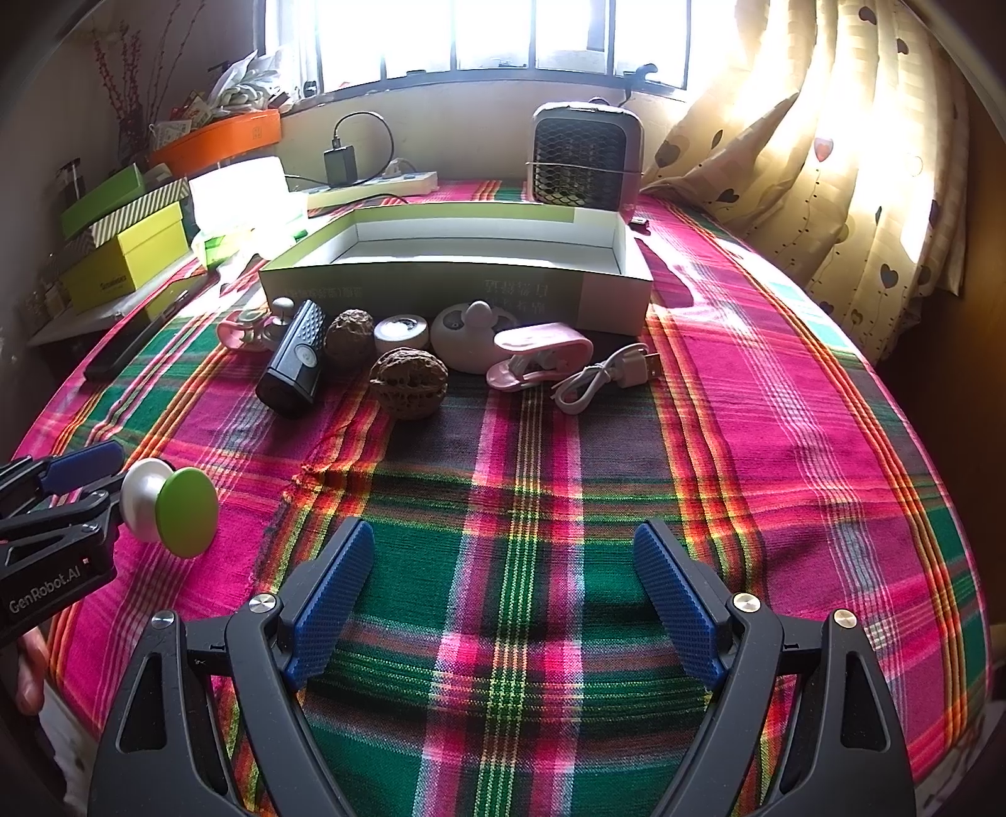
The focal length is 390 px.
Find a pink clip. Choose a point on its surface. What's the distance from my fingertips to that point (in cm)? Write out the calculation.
Where the fingertips would meet: at (503, 528), depth ≈ 12.9 cm
Pink clip: at (550, 352), depth ≈ 16.7 cm
Ahead = object depth - fingertip depth = 16.7 - 12.9 = 3.8 cm
Right of the fingertips ≈ 2.1 cm
Down from the fingertips ≈ -6.7 cm
Straight-line distance = √(ahead² + right² + down²) = √(3.8² + 2.1² + (-6.7)²) = 8.0 cm
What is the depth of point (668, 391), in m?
0.175
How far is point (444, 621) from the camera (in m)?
0.101
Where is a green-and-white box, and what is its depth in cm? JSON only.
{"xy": [378, 276], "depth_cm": 20.1}
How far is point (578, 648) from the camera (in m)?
0.095
